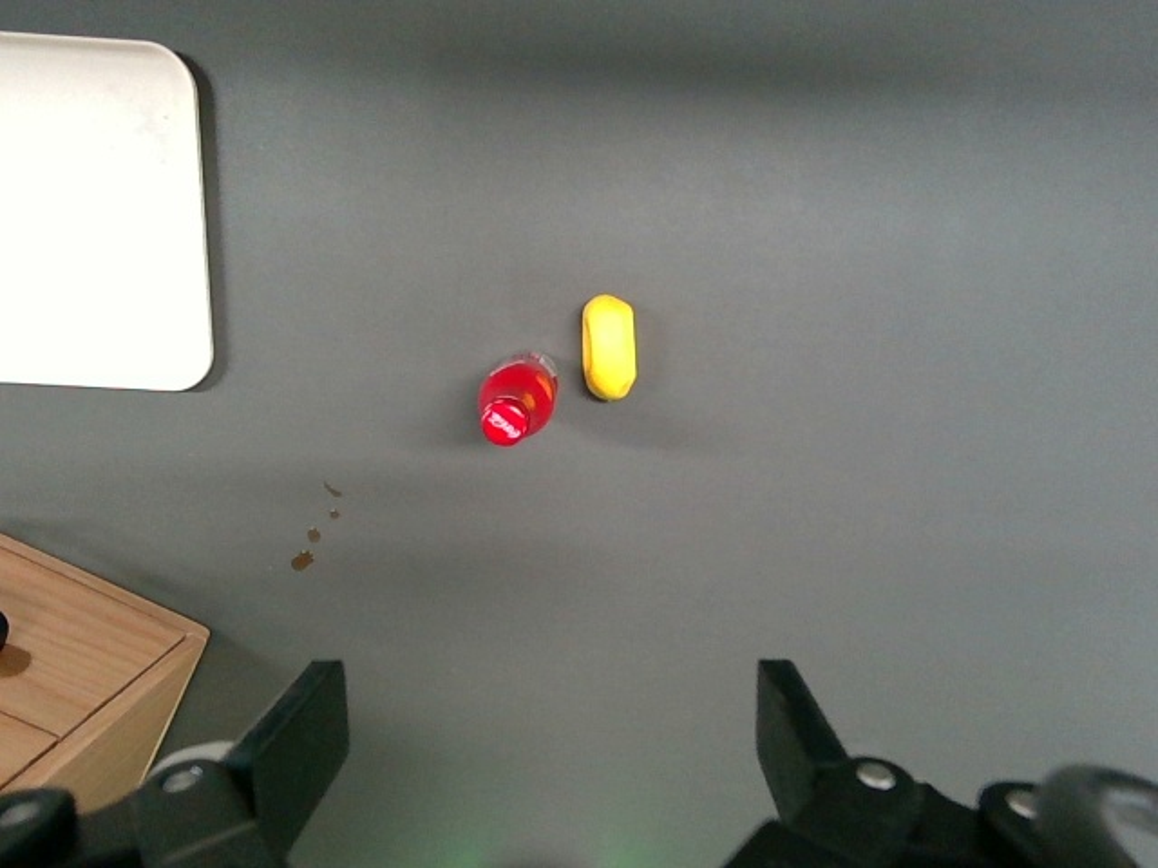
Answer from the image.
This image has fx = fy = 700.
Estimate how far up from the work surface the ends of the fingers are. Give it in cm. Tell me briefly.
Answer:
I'd estimate 44.8 centimetres.
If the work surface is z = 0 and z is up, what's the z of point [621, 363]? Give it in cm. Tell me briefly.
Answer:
It's 4.4 centimetres up.
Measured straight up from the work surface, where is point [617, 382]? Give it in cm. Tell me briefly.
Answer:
Its height is 4.2 centimetres.
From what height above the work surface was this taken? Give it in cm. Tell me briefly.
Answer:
It's 58.8 centimetres up.
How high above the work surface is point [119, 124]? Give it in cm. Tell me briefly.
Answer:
Its height is 0.0 centimetres.
